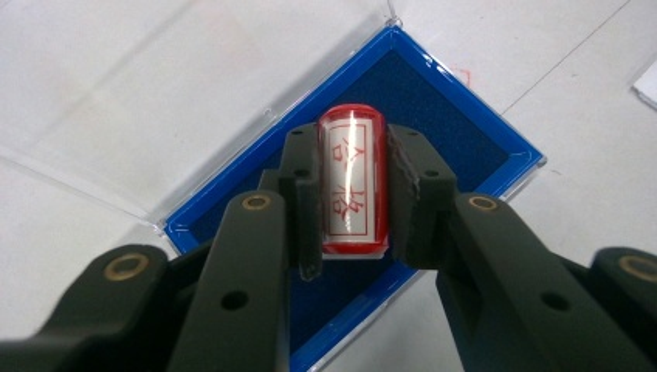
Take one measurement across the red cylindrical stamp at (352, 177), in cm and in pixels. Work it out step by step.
Actual size ~ 4.8 cm
Edge pixels: (350, 104), (356, 257)
Size in pixels = sqrt((356 - 350)**2 + (257 - 104)**2) = 153 px
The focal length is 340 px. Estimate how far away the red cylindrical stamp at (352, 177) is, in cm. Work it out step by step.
Distance = focal length * actual size / size in pixels = 340 * 4.8 / 153 = 10.7 cm
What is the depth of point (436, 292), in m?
0.137
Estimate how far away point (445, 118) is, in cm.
13.6
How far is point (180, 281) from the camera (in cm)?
7.2
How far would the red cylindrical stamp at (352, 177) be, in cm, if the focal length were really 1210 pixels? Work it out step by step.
Distance = focal length * actual size / size in pixels = 1210 * 4.8 / 153 = 38.0 cm
